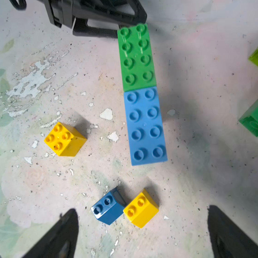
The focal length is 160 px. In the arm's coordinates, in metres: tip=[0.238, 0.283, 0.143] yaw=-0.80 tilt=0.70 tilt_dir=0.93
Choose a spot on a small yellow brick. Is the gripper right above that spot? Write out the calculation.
Small yellow brick: pixel (140, 209)
Going straight down, the gripper lands at: (152, 185)
Offset right in the image ≈ -0.012 m
Offset up in the image ≈ -0.023 m
Image right, in the arm's axes = (cos(yaw), sin(yaw)) = (cos(-0.80), sin(-0.80)) = (0.697, -0.717)
Image up, in the arm's axes = (-sin(yaw), cos(yaw)) = (0.717, 0.697)
Move = offset right × image right + offset up × image up = -0.012 × (0.697, -0.717) + (-0.023) × (0.717, 0.697) = (-0.025, -0.007) m
Goal = tip + move = (0.238, 0.283) + (-0.025, -0.007) = (0.213, 0.276) m
Length of the move = √((-0.025)² + (-0.007)²) = 0.026 m
Lined up (within 0.02 m)? 0.026 ≥ 0.02, so no
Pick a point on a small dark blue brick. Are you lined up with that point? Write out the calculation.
Small dark blue brick: pixel (107, 209)
Going straight down, the gripper lands at: (152, 185)
Offset right in the image ≈ -0.056 m
Offset up in the image ≈ -0.024 m
Image right, in the arm's axes = (cos(yaw), sin(yaw)) = (cos(-0.80), sin(-0.80)) = (0.697, -0.717)
Image up, in the arm's axes = (-sin(yaw), cos(yaw)) = (0.717, 0.697)
Move = offset right × image right + offset up × image up = -0.056 × (0.697, -0.717) + (-0.024) × (0.717, 0.697) = (-0.056, 0.023) m
Goal = tip + move = (0.238, 0.283) + (-0.056, 0.023) = (0.182, 0.306) m
Length of the move = √((-0.056)² + 0.023²) = 0.061 m
Lined up (within 0.02 m)? 0.061 ≥ 0.02, so no
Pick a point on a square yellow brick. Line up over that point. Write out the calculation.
Square yellow brick: pixel (64, 139)
Going straight down, the gripper lands at: (152, 185)
Offset right in the image ≈ -0.113 m
Offset up in the image ≈ 0.056 m
Image right, in the arm's axes = (cos(yaw), sin(yaw)) = (cos(-0.80), sin(-0.80)) = (0.697, -0.717)
Image up, in the arm's axes = (-sin(yaw), cos(yaw)) = (0.717, 0.697)
Move = offset right × image right + offset up × image up = -0.113 × (0.697, -0.717) + 0.056 × (0.717, 0.697) = (-0.039, 0.120) m
Goal = tip + move = (0.238, 0.283) + (-0.039, 0.120) = (0.199, 0.403) m
Length of the move = √((-0.039)² + 0.120²) = 0.126 m
Already lined up (within 0.02 m)? 0.126 ≥ 0.02, so no
